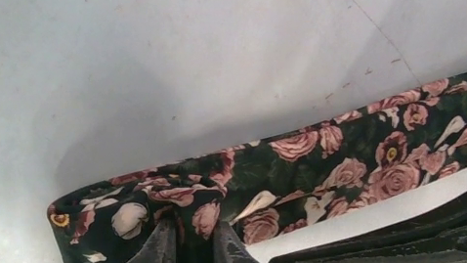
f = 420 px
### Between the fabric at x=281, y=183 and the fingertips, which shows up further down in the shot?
the fingertips

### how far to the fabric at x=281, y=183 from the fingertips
~2.0 in

